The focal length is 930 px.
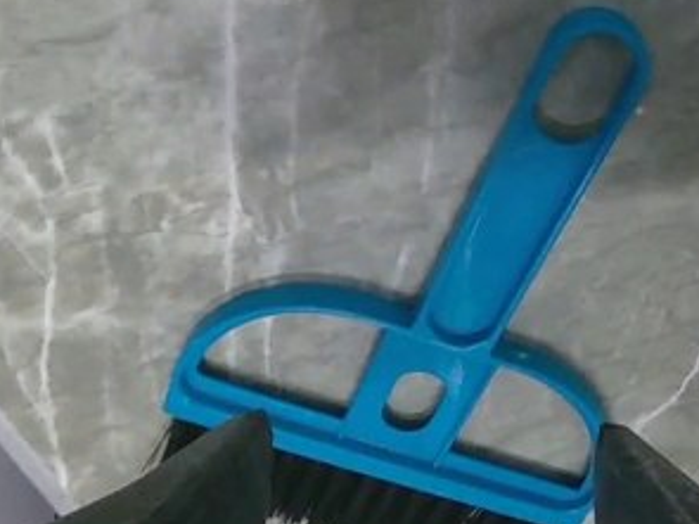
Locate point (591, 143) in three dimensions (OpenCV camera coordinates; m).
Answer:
(0.045, -0.022, 0.169)

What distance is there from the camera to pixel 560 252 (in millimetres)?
188

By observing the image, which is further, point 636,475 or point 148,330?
point 148,330

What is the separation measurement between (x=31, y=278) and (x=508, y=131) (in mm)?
111

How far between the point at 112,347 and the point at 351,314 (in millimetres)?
62

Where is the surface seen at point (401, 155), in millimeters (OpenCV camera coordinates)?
(10, -20, 180)

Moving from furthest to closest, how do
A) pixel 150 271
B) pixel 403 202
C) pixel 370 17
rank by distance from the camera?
1. pixel 150 271
2. pixel 403 202
3. pixel 370 17

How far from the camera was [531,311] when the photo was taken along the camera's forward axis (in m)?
0.199

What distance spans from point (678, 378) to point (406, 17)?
0.103 m

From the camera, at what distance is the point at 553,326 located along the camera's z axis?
20.0cm

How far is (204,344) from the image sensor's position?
0.213 metres

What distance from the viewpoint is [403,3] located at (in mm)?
162

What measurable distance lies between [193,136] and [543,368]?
8.8cm

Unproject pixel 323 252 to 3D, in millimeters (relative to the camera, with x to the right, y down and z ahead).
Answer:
(-5, -2, 197)

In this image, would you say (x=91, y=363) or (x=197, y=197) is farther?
(x=91, y=363)

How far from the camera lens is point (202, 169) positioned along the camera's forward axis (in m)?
0.189

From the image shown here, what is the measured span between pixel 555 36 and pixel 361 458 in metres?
0.113

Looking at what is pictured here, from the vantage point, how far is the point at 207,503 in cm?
11.2

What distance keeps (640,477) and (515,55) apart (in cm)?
8.4

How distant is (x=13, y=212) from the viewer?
203mm

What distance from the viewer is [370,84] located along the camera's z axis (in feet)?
0.565

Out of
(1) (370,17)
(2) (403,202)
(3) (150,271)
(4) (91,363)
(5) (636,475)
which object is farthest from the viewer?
(4) (91,363)

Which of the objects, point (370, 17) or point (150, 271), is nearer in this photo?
point (370, 17)
